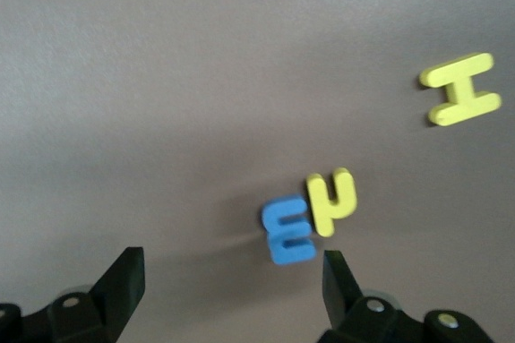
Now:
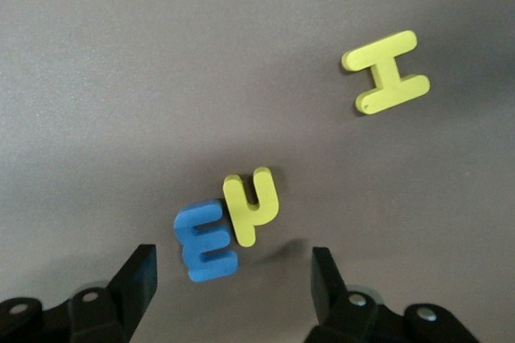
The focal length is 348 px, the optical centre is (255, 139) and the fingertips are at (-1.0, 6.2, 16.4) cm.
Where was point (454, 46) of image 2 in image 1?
out of view
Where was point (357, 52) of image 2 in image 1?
[437, 71]
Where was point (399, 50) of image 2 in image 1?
[475, 70]
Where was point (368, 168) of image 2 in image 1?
[435, 172]
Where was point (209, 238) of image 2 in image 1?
[293, 228]
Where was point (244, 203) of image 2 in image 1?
[326, 199]
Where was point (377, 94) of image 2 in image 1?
[452, 108]
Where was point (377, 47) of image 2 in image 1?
[455, 67]
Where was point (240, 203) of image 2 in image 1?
[322, 199]
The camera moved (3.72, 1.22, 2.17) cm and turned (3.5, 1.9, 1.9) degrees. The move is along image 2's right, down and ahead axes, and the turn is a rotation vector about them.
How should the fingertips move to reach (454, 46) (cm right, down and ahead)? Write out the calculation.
In image 1: out of view, so can't triangulate
Depth by eye ~ 15.6 cm
Right of the camera = (x - centre x) * depth / focal length = (454 - 255) * 15.6 / 348 = 8.9 cm
Down from the camera = (y - centre y) * depth / focal length = (46 - 139) * 15.6 / 348 = -4.2 cm
From the fingertips = (right, down, depth) - fingertips = (8.9, -4.2, 15.6) - (-1.0, 6.2, 16.4) = (9.9, -10.4, -0.8) cm
Would closing now pinch that exact spot? no
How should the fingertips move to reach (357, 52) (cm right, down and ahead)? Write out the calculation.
In image 1: (437, 71)
Lens distortion: small
Without the rotation = (437, 71) rotated by (-3.5, -1.9, -1.9) degrees = (419, 88)
Parallax in x = 419 - 357 = 62 px
Pixels from centre = 419 - 255 = 164 px
Depth = (focal length * move right - pixels from centre * move ahead) / parallax = (348 * 3.72 - 164 * 2.17) / 62 = (1294.56 - 355.88) / 62 = 938.68 / 62 = 15.1 cm
Right of the camera = (x - centre x) * depth / focal length = (357 - 255) * 15.1 / 348 = 4.4 cm
Down from the camera = (y - centre y) * depth / focal length = (52 - 139) * 15.1 / 348 = -3.8 cm
From the fingertips = (right, down, depth) - fingertips = (4.4, -3.8, 15.1) - (-1.0, 6.2, 16.4) = (5.4, -10.0, -1.3) cm
Would closing now pinch that exact spot? no
